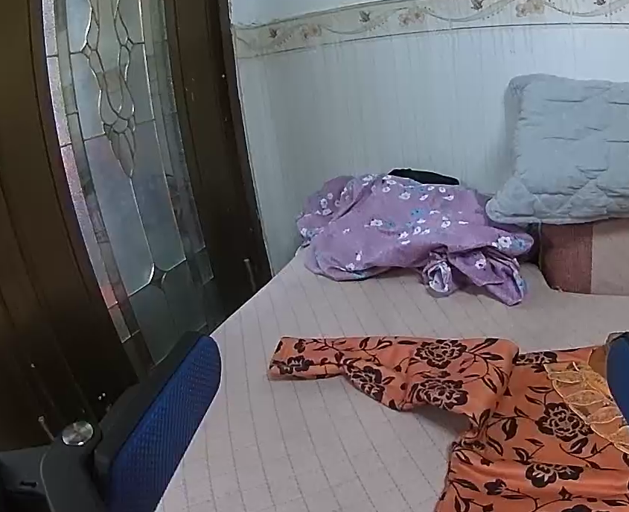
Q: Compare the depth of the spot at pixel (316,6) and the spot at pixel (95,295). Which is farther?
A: spot at pixel (316,6)
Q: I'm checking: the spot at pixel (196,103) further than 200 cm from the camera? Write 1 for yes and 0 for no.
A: 0
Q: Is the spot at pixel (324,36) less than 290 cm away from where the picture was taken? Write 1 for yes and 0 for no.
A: 1
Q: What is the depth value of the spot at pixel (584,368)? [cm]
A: 55.5
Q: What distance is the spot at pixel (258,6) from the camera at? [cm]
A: 126.3
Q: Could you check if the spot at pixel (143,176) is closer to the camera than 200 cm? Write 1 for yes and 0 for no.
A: 1
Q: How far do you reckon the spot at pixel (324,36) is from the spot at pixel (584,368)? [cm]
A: 110.4
